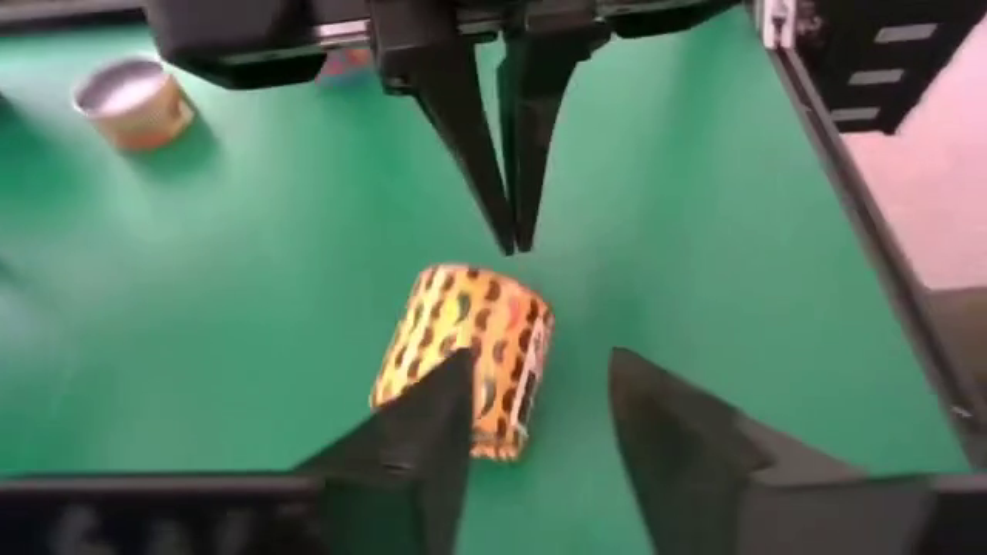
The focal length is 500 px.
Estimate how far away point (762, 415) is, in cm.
21.3
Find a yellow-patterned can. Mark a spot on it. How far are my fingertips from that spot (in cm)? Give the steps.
Where the fingertips would meet: at (544, 369), depth ≈ 11.0 cm
Yellow-patterned can: at (474, 310), depth ≈ 18.7 cm
Forward = object depth − fingertip depth = 18.7 − 11.0 = 7.7 cm
Right of the fingertips ≈ -1.9 cm
Down from the fingertips ≈ -0.8 cm
Total distance = √(forward² + right² + down²) = √(7.7² + (-1.9)² + (-0.8)²) = 8.0 cm
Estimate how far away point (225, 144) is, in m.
0.342
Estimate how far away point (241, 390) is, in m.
0.241
